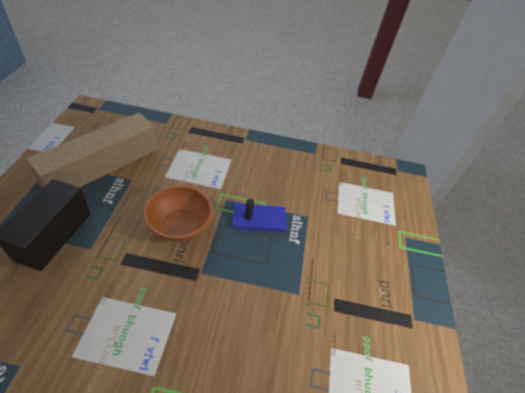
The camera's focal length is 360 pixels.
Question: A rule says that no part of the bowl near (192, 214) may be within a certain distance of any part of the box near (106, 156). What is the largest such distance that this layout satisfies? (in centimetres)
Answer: 11.1 centimetres.

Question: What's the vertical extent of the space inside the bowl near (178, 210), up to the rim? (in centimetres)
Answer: 3.1 centimetres.

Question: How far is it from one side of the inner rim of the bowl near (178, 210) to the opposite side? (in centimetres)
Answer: 9.1 centimetres.

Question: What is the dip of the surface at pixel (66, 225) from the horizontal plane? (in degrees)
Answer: 90°.

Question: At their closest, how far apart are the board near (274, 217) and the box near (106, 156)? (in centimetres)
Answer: 18.9 centimetres.

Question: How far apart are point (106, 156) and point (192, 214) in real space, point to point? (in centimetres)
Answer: 17.0 centimetres.

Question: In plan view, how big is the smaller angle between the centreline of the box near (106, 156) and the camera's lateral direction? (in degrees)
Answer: 45°.

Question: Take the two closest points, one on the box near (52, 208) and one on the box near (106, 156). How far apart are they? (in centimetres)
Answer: 2.0 centimetres.

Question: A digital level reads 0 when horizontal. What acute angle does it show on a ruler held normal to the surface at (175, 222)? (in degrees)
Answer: 90°.

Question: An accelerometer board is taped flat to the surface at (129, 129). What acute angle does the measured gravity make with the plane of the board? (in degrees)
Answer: 89°.

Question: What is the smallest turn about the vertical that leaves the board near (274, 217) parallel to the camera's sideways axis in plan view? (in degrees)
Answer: 0°.

